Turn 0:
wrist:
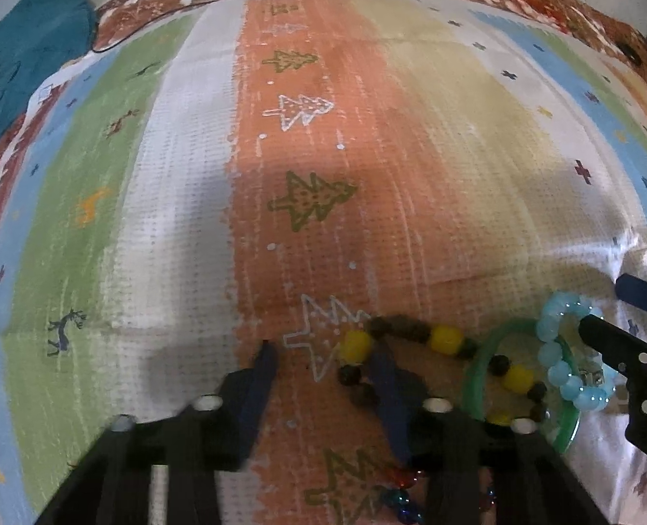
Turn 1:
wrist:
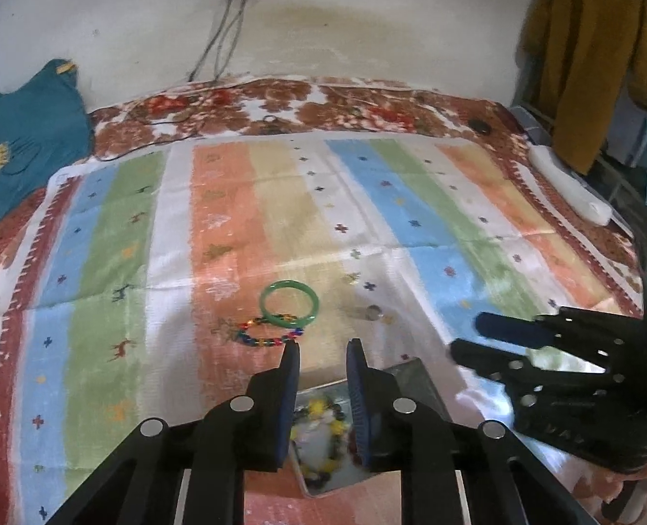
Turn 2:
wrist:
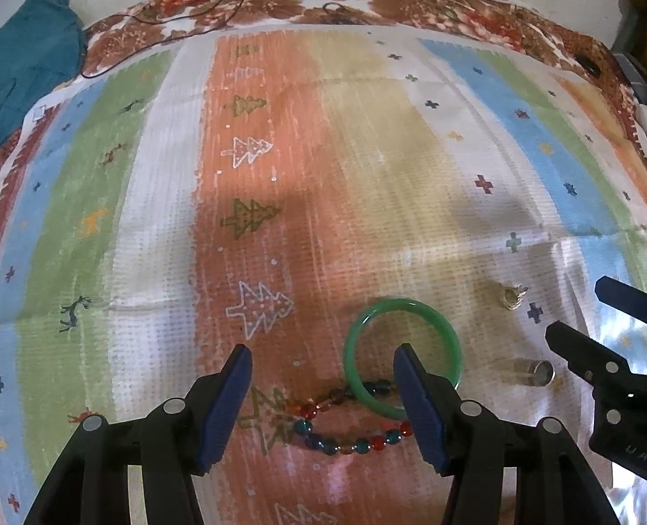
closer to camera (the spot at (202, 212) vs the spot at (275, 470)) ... spot at (275, 470)
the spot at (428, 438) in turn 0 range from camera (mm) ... 59
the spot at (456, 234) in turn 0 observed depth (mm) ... 130
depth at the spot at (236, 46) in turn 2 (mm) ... 319
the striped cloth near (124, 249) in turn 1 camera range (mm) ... 383
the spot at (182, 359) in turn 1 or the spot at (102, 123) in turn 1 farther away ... spot at (102, 123) in turn 1
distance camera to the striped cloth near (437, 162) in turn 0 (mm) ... 147
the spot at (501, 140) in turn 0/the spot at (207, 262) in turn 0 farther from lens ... spot at (501, 140) in turn 0
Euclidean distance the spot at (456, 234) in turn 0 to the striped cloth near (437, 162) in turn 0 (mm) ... 44
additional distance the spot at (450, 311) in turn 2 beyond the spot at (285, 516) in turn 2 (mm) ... 60
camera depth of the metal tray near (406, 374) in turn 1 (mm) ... 255
